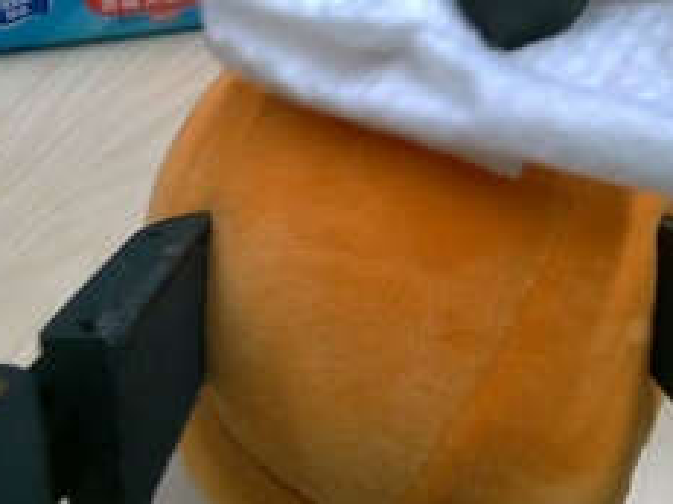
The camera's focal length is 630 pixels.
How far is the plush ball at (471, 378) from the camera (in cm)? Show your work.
True span: about 6.2 cm
Endpoints: (210, 304), (648, 429)
Span in pixels = sqrt((648 - 210)^2 + (429 - 304)^2) = 455 px
Distance from the camera = focal length * true span / span in pixels = 630 * 6.2 / 455 = 8.6 cm
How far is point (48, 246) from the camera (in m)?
0.221
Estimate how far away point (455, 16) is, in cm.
7.0
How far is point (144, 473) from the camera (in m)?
0.069
